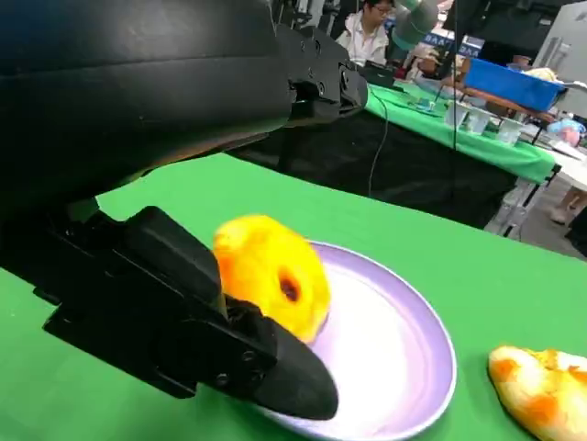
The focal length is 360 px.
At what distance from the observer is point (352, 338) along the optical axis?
28.7cm

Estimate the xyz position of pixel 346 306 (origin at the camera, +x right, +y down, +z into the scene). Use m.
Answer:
(0.042, 0.074, 0.316)

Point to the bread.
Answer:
(271, 285)

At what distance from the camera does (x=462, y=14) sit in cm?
211.3

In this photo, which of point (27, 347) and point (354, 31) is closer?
point (27, 347)

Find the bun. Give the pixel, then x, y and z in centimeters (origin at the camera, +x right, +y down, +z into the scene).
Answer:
(540, 391), at (17.3, 12.2, 25.6)

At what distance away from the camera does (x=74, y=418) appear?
0.613ft

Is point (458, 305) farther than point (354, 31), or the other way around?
point (354, 31)

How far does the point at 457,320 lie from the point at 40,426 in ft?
1.10

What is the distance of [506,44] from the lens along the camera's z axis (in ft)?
6.78

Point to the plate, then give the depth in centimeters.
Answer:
(412, 367), 27.2 centimeters

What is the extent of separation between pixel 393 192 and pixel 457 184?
16.6 cm

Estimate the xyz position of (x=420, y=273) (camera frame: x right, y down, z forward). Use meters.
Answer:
(0.140, 0.059, 0.415)

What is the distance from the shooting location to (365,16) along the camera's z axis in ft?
8.88

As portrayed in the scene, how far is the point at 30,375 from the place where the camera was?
0.657ft

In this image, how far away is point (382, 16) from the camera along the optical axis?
2.70m

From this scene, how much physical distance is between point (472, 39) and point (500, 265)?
7.071ft

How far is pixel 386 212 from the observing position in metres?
0.54

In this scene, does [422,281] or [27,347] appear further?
[422,281]

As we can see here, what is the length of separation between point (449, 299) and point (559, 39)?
1.47 m
